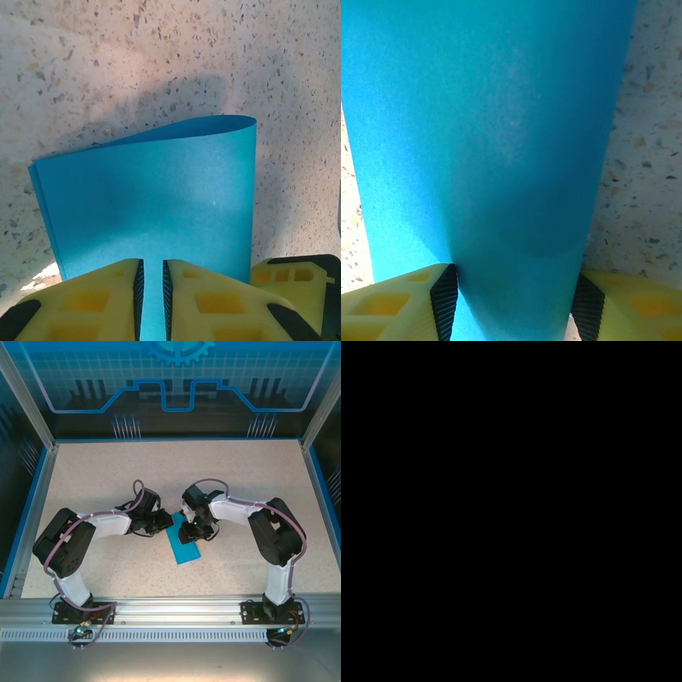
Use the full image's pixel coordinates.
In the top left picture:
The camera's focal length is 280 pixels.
The end effector reaches the paper at pixel (x=157, y=185) with its fingertips after moving 1 mm right, 26 mm up and 13 mm forward.
